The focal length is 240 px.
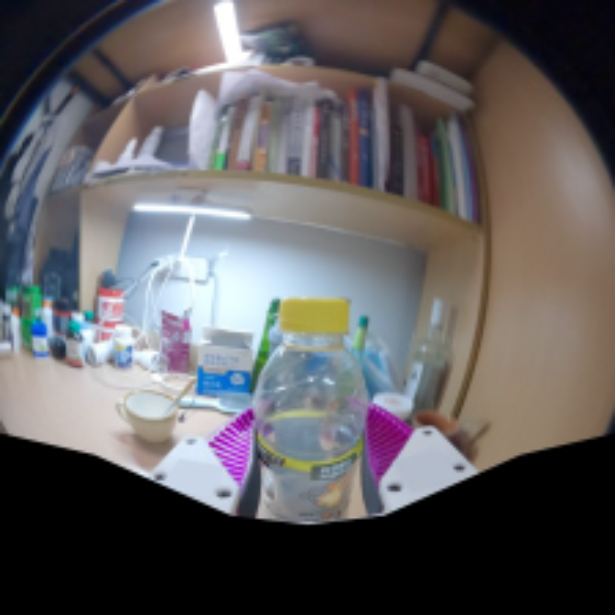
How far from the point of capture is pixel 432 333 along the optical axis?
47.4cm

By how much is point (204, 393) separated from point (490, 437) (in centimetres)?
60.8

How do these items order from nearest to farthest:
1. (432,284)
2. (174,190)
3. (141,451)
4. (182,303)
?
(141,451) < (174,190) < (432,284) < (182,303)

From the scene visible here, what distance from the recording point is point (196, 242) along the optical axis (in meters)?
0.739

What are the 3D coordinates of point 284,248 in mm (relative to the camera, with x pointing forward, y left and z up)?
(763, 81, 187)

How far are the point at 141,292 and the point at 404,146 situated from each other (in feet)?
2.962

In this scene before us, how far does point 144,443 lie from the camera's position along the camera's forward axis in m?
0.258

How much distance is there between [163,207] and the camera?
44.5cm

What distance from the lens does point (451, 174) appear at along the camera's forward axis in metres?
0.401

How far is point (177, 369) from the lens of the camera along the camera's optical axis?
1.856 ft

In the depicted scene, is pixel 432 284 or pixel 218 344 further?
pixel 432 284

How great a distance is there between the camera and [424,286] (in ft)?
2.110

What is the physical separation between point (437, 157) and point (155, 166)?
0.609 metres

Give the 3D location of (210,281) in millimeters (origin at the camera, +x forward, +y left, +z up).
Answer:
(754, 332, 83)

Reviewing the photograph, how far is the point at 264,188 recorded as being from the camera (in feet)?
1.320

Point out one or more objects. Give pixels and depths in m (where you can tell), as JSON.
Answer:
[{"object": "small bowl", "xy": [146, 415]}, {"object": "bookshelf", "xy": [303, 133], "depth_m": 0.412}, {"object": "clear yellow-capped bottle", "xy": [308, 407]}, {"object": "wooden desk", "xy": [61, 402]}]

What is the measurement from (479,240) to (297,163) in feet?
1.341

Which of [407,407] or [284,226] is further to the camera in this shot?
[284,226]
